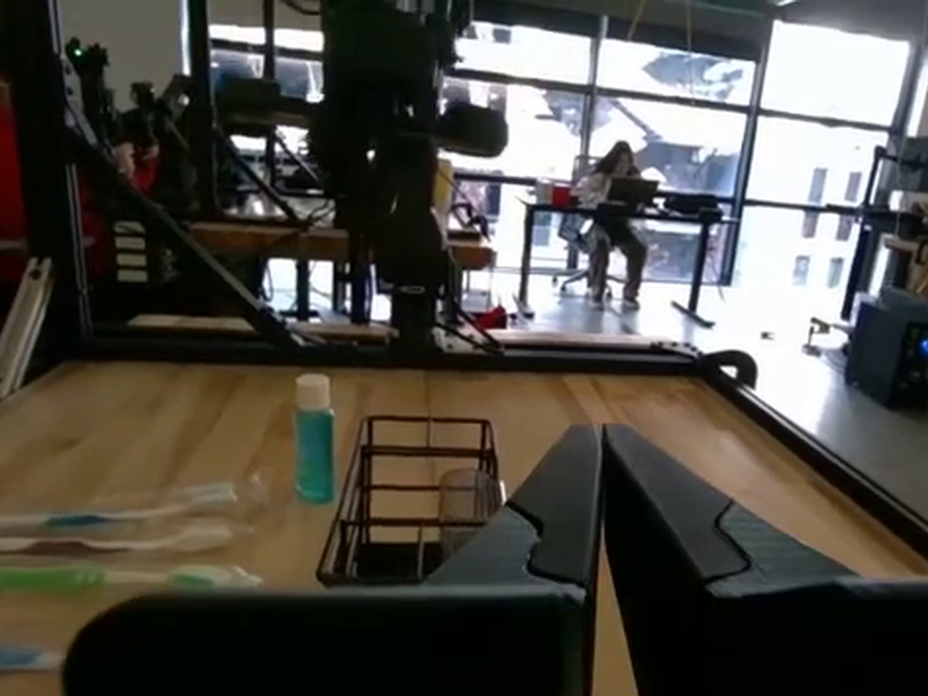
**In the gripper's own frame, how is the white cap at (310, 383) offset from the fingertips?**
175 mm to the left, 122 mm down, 305 mm forward.

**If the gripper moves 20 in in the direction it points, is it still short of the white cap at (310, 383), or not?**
nope

